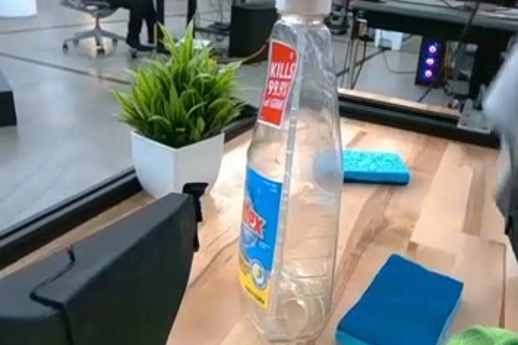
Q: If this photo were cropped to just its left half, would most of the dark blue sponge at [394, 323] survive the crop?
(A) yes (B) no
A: B
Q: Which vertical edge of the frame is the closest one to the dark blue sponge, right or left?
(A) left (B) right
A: B
